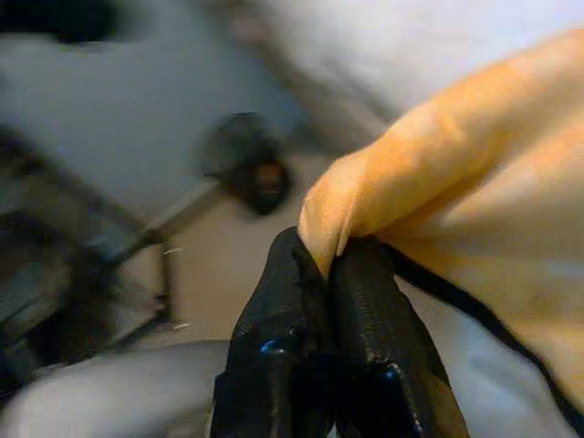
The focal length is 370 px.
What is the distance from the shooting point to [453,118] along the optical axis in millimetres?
72

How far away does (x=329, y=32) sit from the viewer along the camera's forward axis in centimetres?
48.7

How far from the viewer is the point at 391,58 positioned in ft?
1.220

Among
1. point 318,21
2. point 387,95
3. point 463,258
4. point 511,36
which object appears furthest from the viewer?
point 318,21

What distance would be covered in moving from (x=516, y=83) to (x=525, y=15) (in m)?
0.277

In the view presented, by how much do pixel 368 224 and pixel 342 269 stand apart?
0.011m

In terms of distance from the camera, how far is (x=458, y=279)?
0.088 m

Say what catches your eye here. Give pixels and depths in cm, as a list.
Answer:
- thin blanket (474,210): 7.9 cm

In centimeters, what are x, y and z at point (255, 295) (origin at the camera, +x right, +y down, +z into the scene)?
(-0.6, 1.4, 6.8)

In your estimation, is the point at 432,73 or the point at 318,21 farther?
the point at 318,21

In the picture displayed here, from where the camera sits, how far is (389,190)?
0.073 meters

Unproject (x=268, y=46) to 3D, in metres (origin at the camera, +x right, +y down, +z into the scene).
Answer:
(-0.054, -0.425, 0.909)

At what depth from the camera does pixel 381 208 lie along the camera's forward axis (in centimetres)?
7.4

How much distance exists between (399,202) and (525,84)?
3.3cm

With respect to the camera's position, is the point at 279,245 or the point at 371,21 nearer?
the point at 279,245

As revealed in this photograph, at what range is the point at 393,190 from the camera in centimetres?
7.3

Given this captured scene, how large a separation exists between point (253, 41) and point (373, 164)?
0.989m

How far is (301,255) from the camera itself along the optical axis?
0.073 meters
